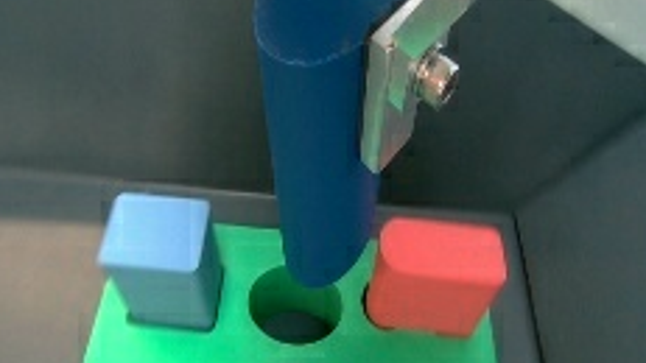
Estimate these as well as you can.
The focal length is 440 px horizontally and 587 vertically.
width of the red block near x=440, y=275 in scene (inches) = 2.4
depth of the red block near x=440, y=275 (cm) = 21.5
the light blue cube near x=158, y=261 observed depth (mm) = 211
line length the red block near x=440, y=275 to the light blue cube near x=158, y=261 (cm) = 13.8
